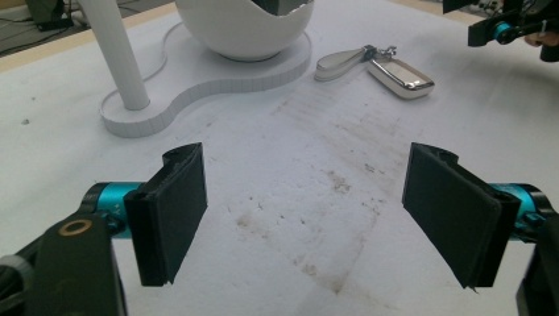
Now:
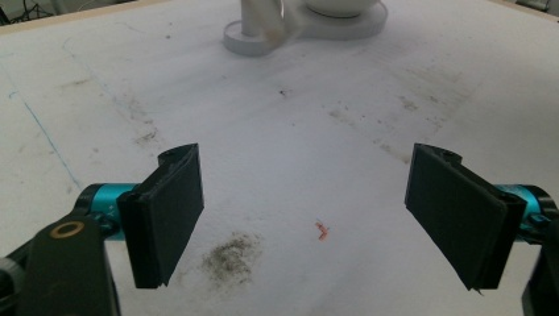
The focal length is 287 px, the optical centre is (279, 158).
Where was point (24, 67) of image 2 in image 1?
out of view
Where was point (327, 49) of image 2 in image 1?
[241, 108]
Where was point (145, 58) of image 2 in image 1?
out of view
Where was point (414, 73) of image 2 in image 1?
[346, 128]
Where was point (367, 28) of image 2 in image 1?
[288, 72]
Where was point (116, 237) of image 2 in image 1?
on the gripper
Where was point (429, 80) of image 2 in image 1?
[363, 138]
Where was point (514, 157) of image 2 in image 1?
hidden
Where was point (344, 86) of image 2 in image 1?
[260, 166]
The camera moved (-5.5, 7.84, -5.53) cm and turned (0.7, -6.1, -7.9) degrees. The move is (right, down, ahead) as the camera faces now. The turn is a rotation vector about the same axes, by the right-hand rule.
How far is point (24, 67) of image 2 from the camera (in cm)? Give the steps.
In image 1: out of view, so can't triangulate
Depth by eye ≈ 25.4 cm
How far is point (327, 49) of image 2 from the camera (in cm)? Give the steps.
In image 1: (241, 108)
Lens distortion: small
With the camera's turn undone = (241, 108) rotated by (-0.7, 6.1, 7.9) degrees = (279, 109)
Shift in y = 109 - 49 = 60 px
Pixels from centre = 109 - 158 = -49 px
Depth = (focal length · move down - pixels from centre · move ahead) / shift = (287 · 7.84 - (-49) · (-5.53)) / 60 = (2250.08 - 270.97) / 60 = 1979.11 / 60 = 33.0 cm
